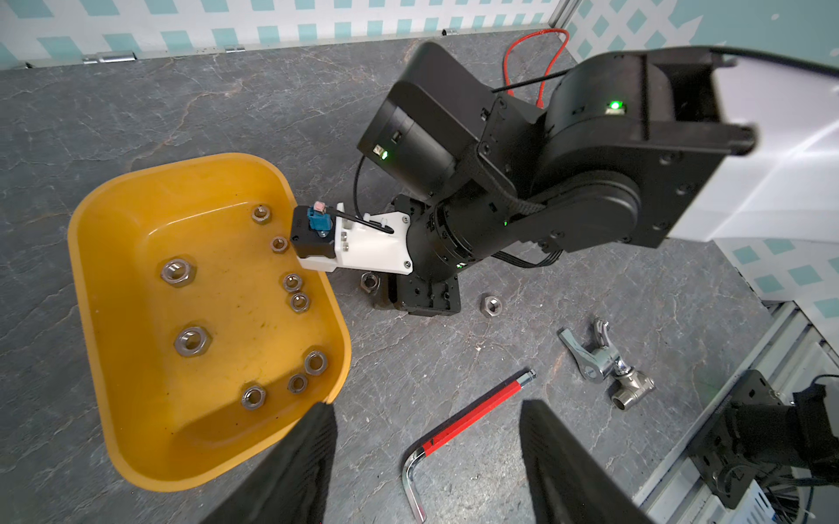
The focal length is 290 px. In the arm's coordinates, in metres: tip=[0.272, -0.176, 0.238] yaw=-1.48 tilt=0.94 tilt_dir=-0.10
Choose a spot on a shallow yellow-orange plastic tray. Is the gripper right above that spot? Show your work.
Shallow yellow-orange plastic tray: pixel (182, 430)
Spot straight below the gripper: (366, 410)
Offset right in the image ≈ -0.155 m
Offset up in the image ≈ -0.014 m
Image right, in the arm's axes = (cos(yaw), sin(yaw)) = (cos(-1.48), sin(-1.48)) = (0.091, -0.996)
Image up, in the arm's axes = (-sin(yaw), cos(yaw)) = (0.996, 0.091)
Move = offset right × image right + offset up × image up = -0.155 × (0.091, -0.996) + (-0.014) × (0.996, 0.091) = (-0.028, 0.153) m
Goal = tip + move = (0.272, -0.176) + (-0.028, 0.153) = (0.244, -0.023) m
Distance to move = √((-0.028)² + 0.153²) = 0.156 m
Lined up (within 0.02 m)? 0.156 ≥ 0.02, so no
